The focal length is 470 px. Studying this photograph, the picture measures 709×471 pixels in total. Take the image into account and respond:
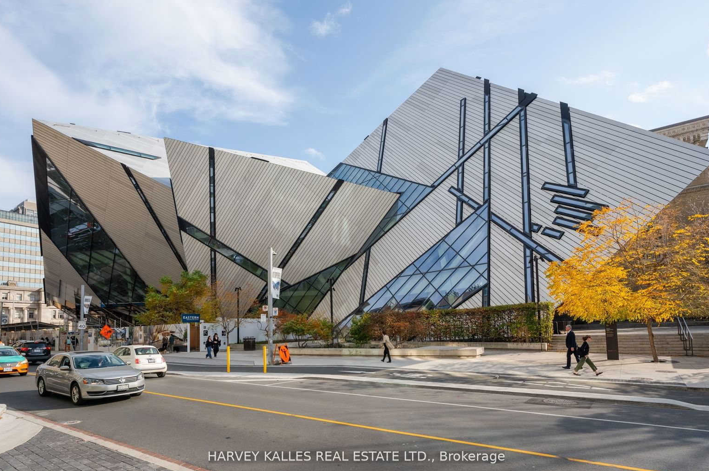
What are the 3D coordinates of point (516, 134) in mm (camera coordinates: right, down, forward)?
(12468, -7757, 36175)

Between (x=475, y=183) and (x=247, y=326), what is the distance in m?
23.2

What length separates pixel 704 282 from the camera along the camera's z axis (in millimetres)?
18958

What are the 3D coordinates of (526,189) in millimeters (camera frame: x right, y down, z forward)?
(11936, -3158, 32652)

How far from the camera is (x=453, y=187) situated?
37924mm

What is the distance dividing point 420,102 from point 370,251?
17875mm

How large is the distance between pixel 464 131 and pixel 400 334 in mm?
20869

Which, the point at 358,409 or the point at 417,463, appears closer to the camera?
the point at 417,463

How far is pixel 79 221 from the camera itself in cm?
5161

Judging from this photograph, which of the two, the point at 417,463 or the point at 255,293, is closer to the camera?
the point at 417,463

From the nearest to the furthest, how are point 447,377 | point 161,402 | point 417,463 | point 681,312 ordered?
1. point 417,463
2. point 161,402
3. point 447,377
4. point 681,312

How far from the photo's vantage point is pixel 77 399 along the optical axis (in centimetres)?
1253

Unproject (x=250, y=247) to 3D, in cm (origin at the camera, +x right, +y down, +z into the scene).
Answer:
(-946, 112, 4307)

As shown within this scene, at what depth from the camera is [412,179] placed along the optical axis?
141 ft

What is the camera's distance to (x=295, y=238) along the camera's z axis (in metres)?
41.9

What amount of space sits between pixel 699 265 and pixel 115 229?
5058 cm

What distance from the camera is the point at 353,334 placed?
95.7ft

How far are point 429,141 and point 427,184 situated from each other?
18.3 feet

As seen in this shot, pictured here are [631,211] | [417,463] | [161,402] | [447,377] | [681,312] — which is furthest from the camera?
[631,211]

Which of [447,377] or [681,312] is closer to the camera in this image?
[447,377]

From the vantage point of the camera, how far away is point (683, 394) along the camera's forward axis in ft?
40.6

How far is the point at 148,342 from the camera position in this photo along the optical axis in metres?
41.3

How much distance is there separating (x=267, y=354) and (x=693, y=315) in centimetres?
2554
